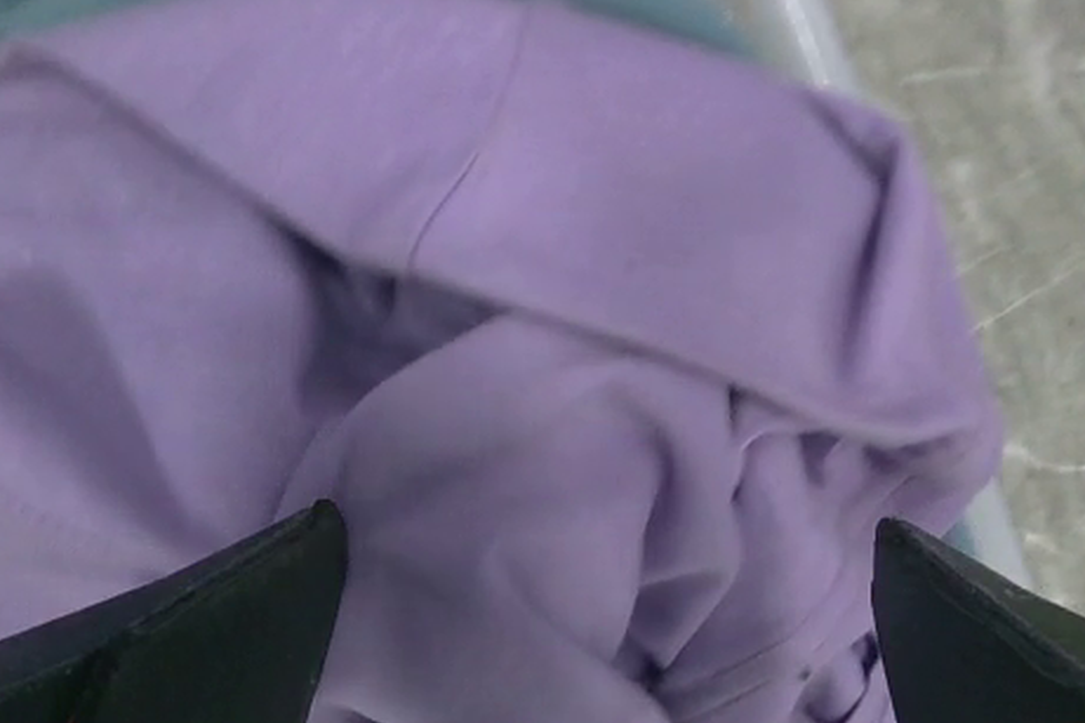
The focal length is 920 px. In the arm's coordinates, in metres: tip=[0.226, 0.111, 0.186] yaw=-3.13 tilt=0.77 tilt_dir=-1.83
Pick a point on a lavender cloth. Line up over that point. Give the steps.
Lavender cloth: pixel (537, 283)
Spot straight below the gripper: (579, 502)
Gap right in the picture ≈ -0.008 m
Gap up in the picture ≈ 0.040 m
Picture right, in the arm's axes = (cos(yaw), sin(yaw)) = (cos(-3.13), sin(-3.13)) = (-1.000, -0.012)
Picture up, in the arm's axes = (-sin(yaw), cos(yaw)) = (0.012, -1.000)
Move = gap right × picture right + gap up × picture up = -0.008 × (-1.000, -0.012) + 0.040 × (0.012, -1.000) = (0.008, -0.040) m
Target = tip + move = (0.226, 0.111) + (0.008, -0.040) = (0.234, 0.071) m
Length of the move = √(0.008² + (-0.040)²) = 0.041 m
Lined up already (within 0.02 m)? 0.041 ≥ 0.02, so no
